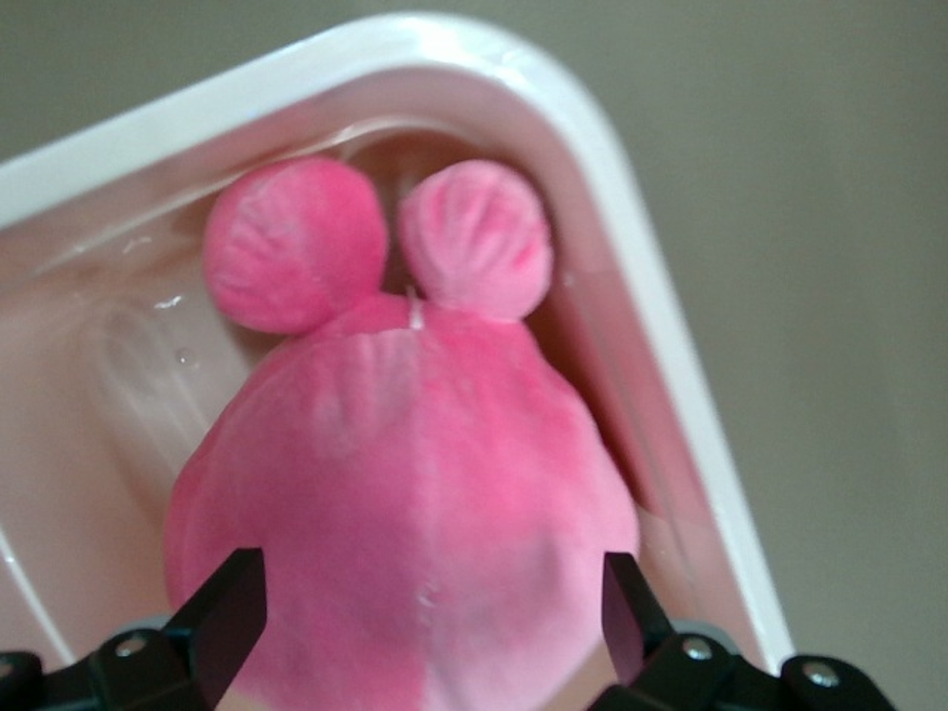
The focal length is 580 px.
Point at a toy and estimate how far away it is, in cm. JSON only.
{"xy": [425, 488], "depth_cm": 17.3}
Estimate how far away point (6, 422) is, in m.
0.25
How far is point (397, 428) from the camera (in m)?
0.18
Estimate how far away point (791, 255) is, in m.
0.33
